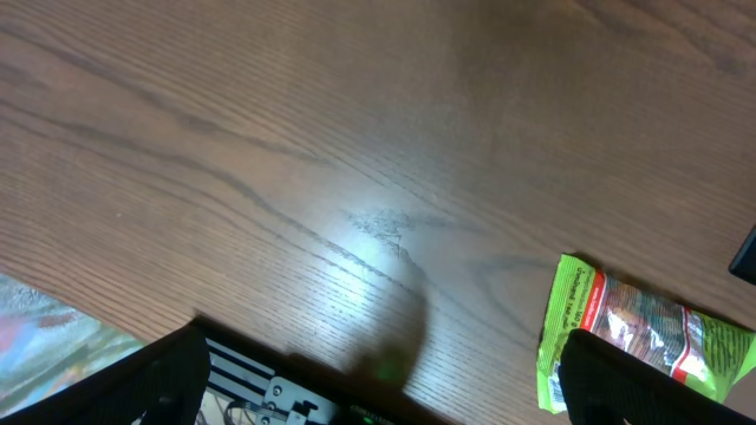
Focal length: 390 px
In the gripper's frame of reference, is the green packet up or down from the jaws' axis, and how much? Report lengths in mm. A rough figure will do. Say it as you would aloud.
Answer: down one hundred forty-eight millimetres
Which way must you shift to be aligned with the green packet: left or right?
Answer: right
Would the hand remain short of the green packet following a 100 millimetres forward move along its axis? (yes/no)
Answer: yes
